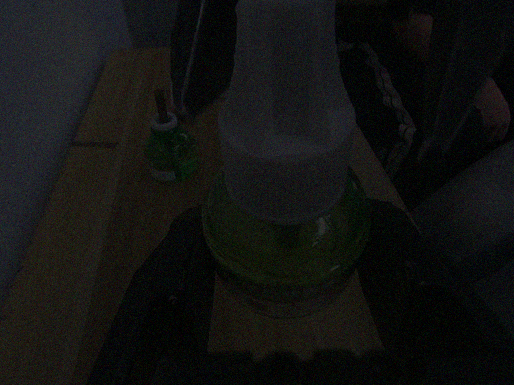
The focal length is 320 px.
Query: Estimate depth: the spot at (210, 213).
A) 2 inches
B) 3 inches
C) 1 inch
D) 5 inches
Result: B) 3 inches
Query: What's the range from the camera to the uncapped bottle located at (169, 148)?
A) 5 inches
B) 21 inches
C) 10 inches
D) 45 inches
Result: C) 10 inches
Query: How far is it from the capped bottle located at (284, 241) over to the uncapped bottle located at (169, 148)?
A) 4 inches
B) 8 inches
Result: B) 8 inches
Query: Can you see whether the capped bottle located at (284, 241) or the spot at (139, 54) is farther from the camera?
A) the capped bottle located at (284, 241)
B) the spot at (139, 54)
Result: B) the spot at (139, 54)
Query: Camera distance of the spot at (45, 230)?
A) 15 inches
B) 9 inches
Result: B) 9 inches
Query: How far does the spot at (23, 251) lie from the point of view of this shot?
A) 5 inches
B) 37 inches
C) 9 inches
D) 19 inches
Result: C) 9 inches
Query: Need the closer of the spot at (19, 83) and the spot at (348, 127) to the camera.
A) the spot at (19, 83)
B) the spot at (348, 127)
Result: B) the spot at (348, 127)
